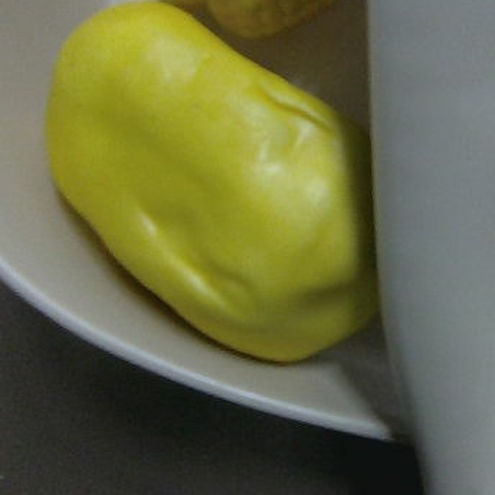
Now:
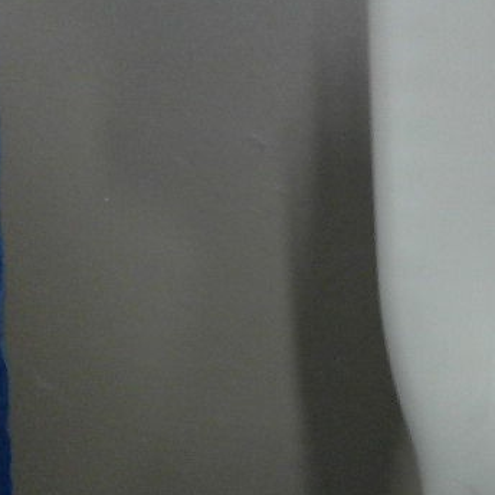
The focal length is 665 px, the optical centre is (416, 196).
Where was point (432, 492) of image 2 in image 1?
moved
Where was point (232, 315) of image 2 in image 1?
out of view
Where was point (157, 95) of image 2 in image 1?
out of view
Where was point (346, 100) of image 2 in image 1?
out of view
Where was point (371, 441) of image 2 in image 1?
out of view
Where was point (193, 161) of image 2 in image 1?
out of view
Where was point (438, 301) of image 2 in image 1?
moved
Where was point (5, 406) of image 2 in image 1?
out of view
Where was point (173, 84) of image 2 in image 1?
out of view
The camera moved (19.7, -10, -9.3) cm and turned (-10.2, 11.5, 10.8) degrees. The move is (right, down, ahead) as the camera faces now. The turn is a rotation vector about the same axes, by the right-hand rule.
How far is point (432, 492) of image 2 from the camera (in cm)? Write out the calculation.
Same point in image 1: it moved, so can't triangulate
Depth by eye: about 12.2 cm
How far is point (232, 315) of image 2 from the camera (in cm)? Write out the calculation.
Same point in image 1: out of view, so can't triangulate
Depth by eye: about 26.9 cm
